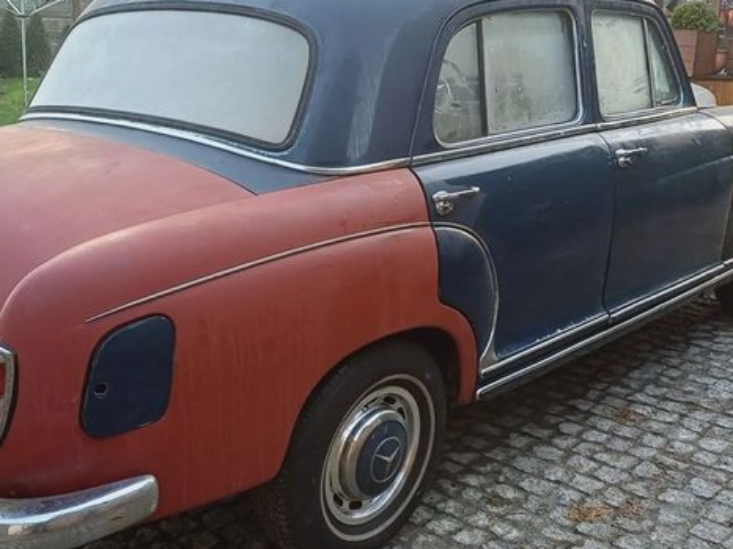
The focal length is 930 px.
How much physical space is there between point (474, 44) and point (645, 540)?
5.75 feet

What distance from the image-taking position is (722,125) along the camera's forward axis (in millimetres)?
4451

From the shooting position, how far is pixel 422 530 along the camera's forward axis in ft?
10.3

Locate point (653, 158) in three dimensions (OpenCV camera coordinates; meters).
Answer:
(1.17, -0.48, 3.89)

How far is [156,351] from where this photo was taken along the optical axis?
7.10 feet

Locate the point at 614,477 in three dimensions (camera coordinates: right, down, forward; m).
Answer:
(0.93, 0.76, 3.54)

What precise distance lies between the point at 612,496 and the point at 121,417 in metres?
1.98

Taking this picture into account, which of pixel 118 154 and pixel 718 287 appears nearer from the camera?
pixel 118 154

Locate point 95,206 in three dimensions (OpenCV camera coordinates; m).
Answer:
(-0.73, -0.18, 2.46)

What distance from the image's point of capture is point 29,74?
18.2 m

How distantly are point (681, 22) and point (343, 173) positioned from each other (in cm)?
953

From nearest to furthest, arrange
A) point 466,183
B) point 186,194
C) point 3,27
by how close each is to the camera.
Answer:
point 186,194 → point 466,183 → point 3,27

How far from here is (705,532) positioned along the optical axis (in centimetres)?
318

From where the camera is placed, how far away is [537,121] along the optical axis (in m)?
3.46

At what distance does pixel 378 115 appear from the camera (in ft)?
9.39

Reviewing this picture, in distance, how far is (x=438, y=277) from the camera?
9.48 ft

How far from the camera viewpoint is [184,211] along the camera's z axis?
2.42 m

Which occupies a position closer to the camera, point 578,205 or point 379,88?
point 379,88

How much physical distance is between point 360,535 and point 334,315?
79 cm

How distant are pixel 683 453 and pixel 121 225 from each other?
248 cm

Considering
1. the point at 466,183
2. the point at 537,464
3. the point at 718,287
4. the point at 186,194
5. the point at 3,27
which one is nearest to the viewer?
the point at 186,194

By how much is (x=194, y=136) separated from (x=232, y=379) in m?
0.97

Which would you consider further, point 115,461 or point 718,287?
point 718,287
